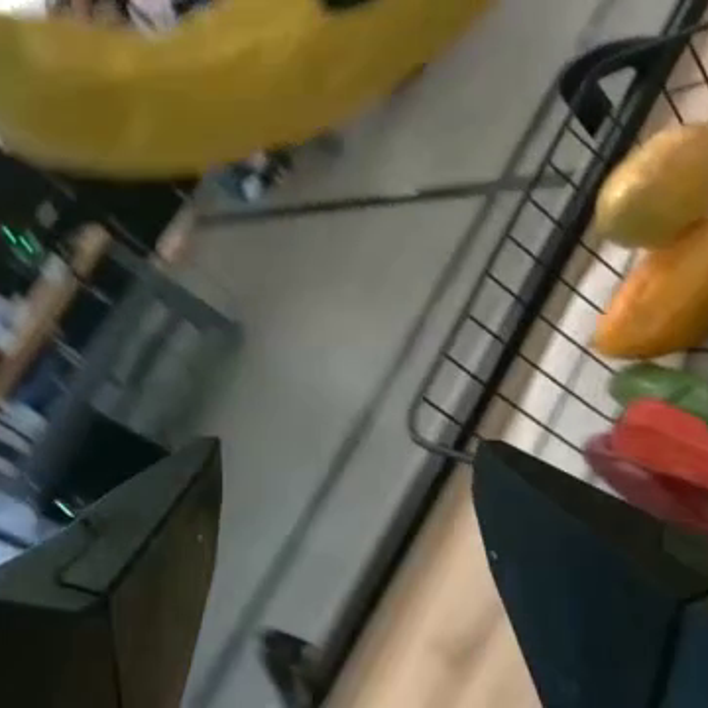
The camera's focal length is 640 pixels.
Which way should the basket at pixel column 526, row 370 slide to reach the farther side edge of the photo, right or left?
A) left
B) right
A
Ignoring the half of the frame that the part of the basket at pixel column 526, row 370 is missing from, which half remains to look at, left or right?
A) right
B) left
A
